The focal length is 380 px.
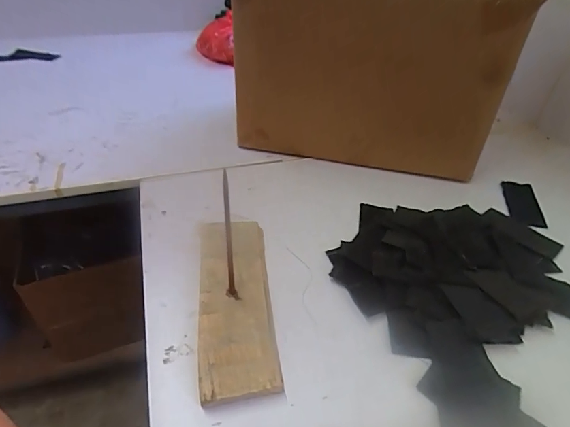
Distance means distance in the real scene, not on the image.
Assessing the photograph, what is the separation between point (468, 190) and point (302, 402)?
0.486 meters

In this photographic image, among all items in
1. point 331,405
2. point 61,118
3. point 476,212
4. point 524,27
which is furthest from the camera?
point 61,118

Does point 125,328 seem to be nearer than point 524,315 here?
No

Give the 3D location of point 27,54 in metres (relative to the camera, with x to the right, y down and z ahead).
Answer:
(-0.774, -0.478, 1.152)

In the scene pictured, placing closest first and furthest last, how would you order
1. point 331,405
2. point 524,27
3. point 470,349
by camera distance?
point 331,405 → point 470,349 → point 524,27

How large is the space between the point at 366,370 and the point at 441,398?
0.263 ft

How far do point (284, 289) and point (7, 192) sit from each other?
0.517m

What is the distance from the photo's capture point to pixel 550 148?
2.663 feet

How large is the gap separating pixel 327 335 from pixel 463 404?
0.155 metres

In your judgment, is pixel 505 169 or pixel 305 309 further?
pixel 505 169

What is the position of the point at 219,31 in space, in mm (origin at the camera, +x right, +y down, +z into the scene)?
(-216, -603, 1268)

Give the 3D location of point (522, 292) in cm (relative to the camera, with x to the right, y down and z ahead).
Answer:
(30.5, 10.2, 49.2)

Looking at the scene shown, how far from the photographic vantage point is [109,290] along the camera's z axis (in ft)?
3.296

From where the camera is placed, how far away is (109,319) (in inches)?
41.37

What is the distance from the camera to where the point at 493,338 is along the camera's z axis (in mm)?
450

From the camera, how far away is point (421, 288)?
0.487 meters

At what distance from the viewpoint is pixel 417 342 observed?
444mm

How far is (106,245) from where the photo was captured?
2.993ft

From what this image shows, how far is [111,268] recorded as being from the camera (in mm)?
957

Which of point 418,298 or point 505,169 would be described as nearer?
point 418,298

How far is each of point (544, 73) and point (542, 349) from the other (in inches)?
25.87

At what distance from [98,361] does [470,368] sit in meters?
1.031

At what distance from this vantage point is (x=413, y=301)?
1.569ft
